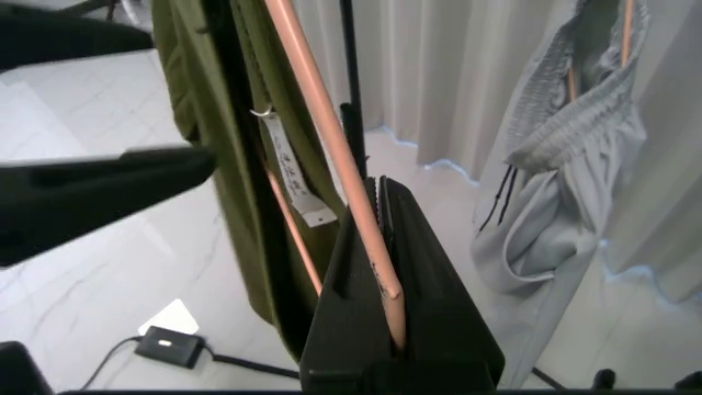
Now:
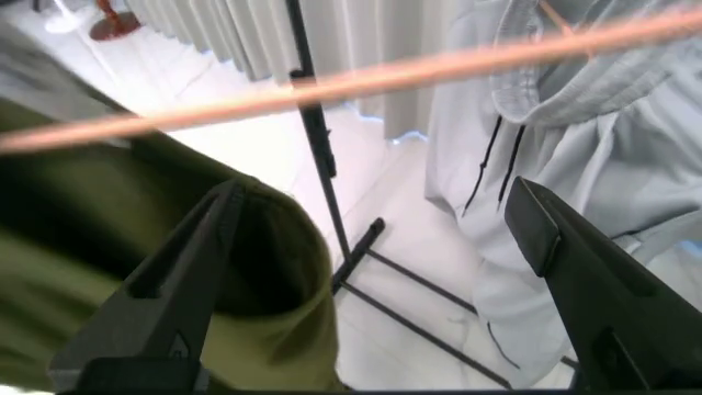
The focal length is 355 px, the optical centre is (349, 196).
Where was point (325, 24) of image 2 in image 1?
[371, 53]
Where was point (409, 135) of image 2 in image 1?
[441, 163]
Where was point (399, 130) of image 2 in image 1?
[432, 156]
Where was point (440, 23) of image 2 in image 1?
[479, 62]
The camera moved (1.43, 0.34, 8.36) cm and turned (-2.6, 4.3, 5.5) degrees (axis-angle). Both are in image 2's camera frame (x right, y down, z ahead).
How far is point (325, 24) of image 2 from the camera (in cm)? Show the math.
In image 1: (371, 53)
Lens distortion: small
Corrected for the turn = (371, 53) rotated by (2.6, -4.3, -5.5) degrees = (330, 34)
Parallax in y = 34 − 24 = 10 px
Pixels from centre = 34 − 196 = -162 px
Depth = (focal length × move down − pixels from centre × move ahead) / parallax = (355 × 0.34 − (-162) × 8.36) / 10 = (120.7 − (-1354.32)) / 10 = 1475.02 / 10 = 147.5 cm
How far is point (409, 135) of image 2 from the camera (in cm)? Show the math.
In image 1: (441, 163)
Lens distortion: small
Corrected for the turn = (441, 163) rotated by (2.6, -4.3, -5.5) degrees = (409, 140)
Parallax in y = 140 − 135 = 5 px, too small to triangulate
Estimated depth ≈ 160.3 cm
